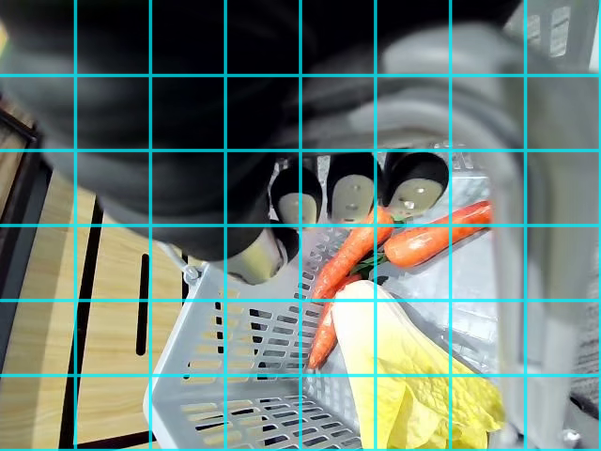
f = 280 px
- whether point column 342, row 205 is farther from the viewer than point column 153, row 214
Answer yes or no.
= yes
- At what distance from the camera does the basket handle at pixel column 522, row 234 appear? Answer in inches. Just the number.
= 2.4
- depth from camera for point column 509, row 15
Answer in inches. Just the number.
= 1.9
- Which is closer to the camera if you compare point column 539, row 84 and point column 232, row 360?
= point column 539, row 84
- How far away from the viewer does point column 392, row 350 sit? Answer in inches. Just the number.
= 10.2
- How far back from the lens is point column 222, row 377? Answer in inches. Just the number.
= 11.9
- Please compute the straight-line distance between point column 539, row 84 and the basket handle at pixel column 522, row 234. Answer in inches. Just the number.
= 1.2
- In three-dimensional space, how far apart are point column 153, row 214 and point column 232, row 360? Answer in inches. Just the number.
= 11.3
